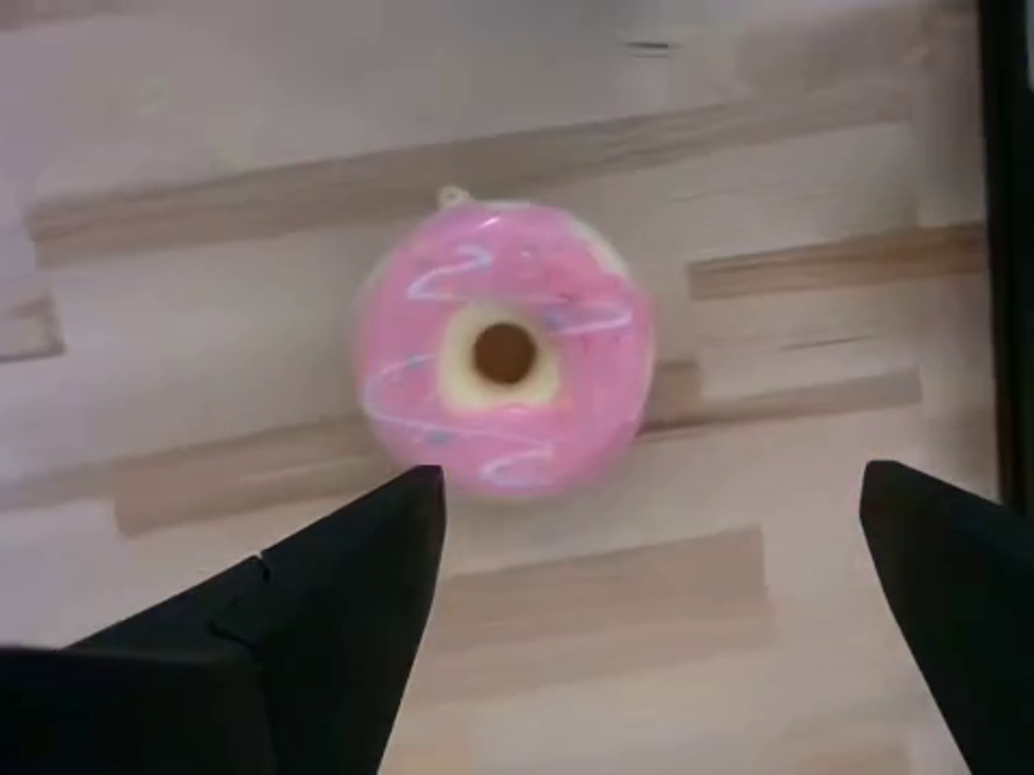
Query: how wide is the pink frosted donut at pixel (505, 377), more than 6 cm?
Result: yes
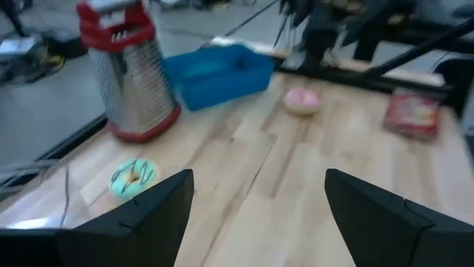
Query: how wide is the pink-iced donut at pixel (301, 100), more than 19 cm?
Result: no
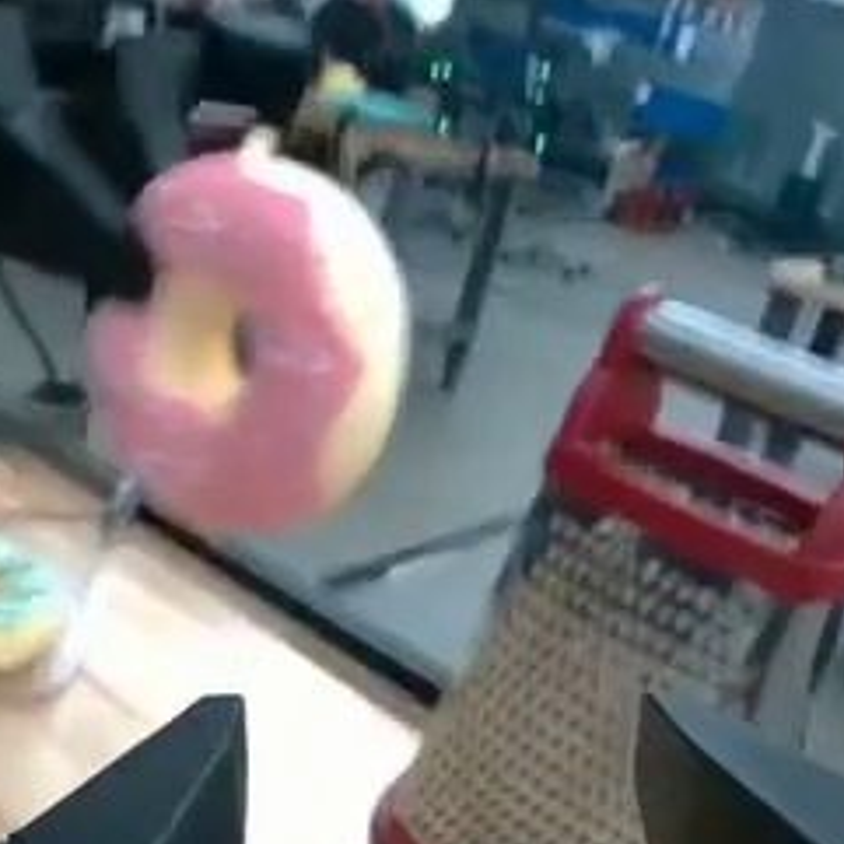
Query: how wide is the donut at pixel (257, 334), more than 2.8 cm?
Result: yes
